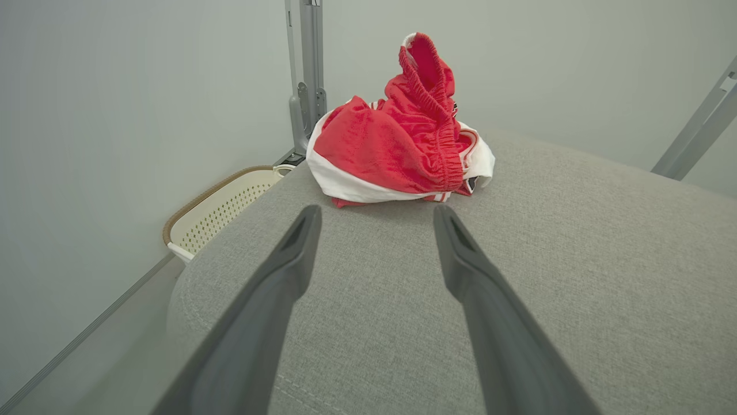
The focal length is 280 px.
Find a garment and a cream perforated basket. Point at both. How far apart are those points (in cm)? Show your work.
Garment: at (392, 150), depth ≈ 26.4 cm
Cream perforated basket: at (196, 223), depth ≈ 56.6 cm
Offset in the image plane ≈ 38.6 cm
Depth offset = 56.6 − 26.4 = 30.2 cm
Straight-line distance = √(offset in the image plane² + depth offset²) = √(38.6² + 30.2²) = 49.0 cm
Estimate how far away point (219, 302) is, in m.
0.234
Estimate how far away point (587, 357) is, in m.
0.200
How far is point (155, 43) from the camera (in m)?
0.427
